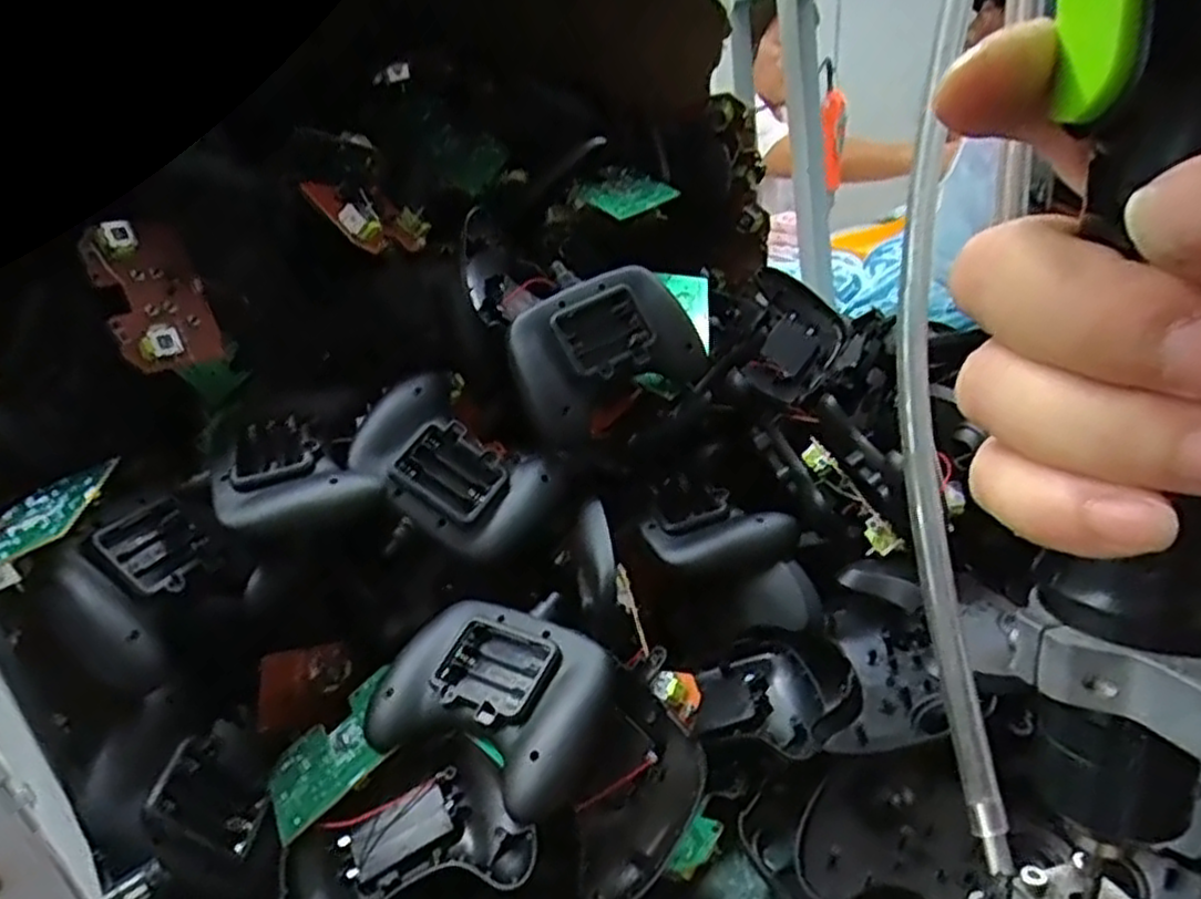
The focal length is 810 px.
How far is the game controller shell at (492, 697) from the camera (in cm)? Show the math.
Opposite edges: (396, 657), (591, 758)
Physical size ≈ 10.6 cm
Size in pixels = √((591 − 396)² + (758 − 657)²) = 220 px
Distance from the camera = focal length × physical size ÷ size in pixels = 810 × 10.6 ÷ 220 = 39.0 cm
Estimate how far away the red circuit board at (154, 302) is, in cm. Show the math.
Opposite edges: (116, 220), (177, 370)
Physical size ≈ 9.4 cm
Size in pixels = √((177 − 116)² + (370 − 220)²) = 162 px
Distance from the camera = focal length × physical size ÷ size in pixels = 810 × 9.4 ÷ 162 = 47.0 cm
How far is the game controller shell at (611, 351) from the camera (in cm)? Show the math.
Opposite edges: (519, 394), (683, 308)
Physical size ≈ 11.2 cm
Size in pixels = √((683 − 519)² + (394 − 308)²) = 185 px
Distance from the camera = focal length × physical size ÷ size in pixels = 810 × 11.2 ÷ 185 = 49.0 cm
